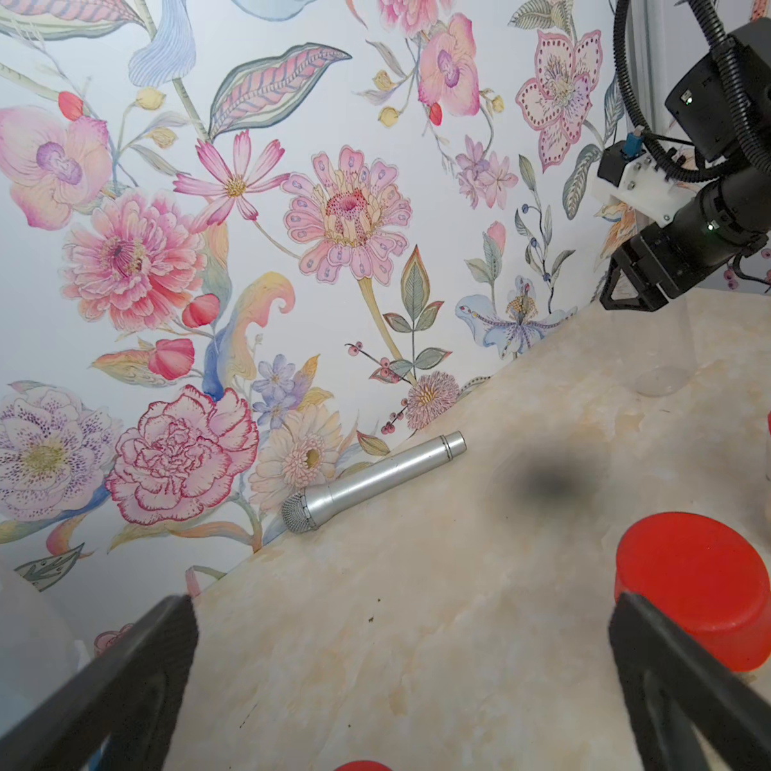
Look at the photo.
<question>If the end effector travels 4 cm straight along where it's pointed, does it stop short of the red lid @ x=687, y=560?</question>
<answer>yes</answer>
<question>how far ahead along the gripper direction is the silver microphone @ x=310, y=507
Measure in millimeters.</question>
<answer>324 mm or so.</answer>
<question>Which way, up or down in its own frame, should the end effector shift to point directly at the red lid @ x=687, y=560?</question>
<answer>Shift down.</answer>
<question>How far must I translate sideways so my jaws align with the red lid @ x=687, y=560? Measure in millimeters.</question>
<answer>141 mm right, approximately.</answer>
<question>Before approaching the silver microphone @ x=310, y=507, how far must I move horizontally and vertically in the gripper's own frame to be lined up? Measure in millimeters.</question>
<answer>You'd move 111 mm left and 269 mm down.</answer>
